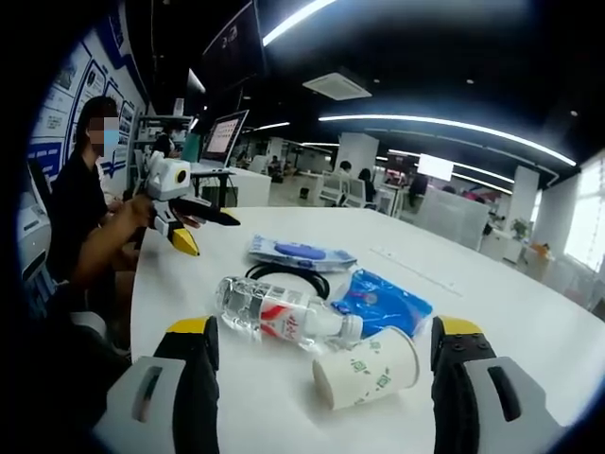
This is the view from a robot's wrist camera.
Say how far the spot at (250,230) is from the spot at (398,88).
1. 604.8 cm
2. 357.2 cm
2
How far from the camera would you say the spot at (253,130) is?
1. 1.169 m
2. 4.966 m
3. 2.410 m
2
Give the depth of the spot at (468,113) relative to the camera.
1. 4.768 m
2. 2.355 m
2
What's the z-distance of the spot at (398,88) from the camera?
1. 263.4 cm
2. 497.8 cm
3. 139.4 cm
1
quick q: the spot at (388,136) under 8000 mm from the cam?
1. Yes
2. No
1
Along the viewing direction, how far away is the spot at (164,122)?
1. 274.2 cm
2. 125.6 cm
1
